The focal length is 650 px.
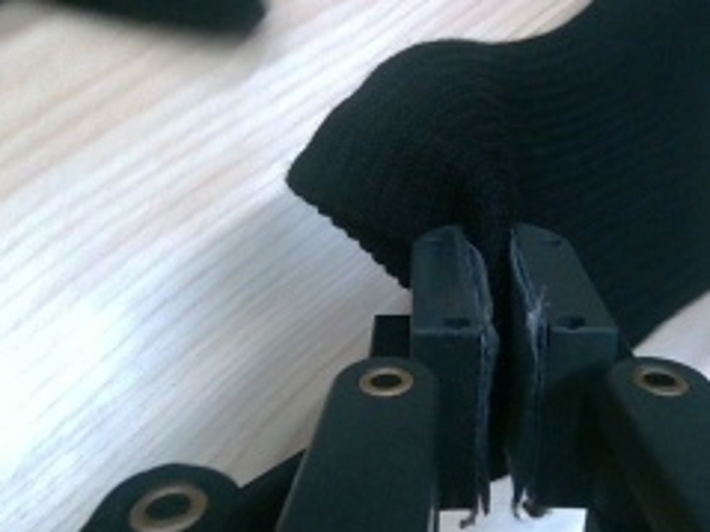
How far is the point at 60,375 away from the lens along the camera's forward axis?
0.506 feet

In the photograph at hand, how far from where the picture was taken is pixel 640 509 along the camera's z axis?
0.213ft

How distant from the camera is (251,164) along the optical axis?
0.595ft

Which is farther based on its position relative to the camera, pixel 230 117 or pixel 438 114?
pixel 230 117

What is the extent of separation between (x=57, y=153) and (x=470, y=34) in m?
0.130

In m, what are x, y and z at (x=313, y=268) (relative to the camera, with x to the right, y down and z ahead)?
(-0.010, 0.001, 0.169)

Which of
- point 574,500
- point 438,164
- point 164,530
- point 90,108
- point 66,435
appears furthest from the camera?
point 90,108

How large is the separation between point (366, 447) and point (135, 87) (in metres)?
0.158

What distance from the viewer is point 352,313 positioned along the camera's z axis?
0.537 feet

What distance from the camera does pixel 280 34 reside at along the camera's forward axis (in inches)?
7.99

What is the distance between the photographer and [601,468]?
0.243 ft

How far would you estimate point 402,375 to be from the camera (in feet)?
0.244

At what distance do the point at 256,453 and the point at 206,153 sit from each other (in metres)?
0.083

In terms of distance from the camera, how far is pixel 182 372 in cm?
15.6

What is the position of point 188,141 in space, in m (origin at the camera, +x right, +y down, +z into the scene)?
(-0.045, -0.035, 0.184)

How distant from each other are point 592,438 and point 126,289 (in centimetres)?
12.3

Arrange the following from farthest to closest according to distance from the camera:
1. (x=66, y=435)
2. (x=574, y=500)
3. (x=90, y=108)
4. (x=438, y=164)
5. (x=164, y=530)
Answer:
(x=90, y=108)
(x=66, y=435)
(x=438, y=164)
(x=574, y=500)
(x=164, y=530)

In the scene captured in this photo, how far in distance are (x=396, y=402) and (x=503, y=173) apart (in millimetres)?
54

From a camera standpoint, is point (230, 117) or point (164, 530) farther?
point (230, 117)

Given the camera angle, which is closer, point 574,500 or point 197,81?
point 574,500

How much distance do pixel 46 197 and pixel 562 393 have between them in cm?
14.6

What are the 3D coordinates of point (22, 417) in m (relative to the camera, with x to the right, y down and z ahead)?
(-0.073, 0.033, 0.150)

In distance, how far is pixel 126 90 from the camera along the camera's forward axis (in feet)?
0.624
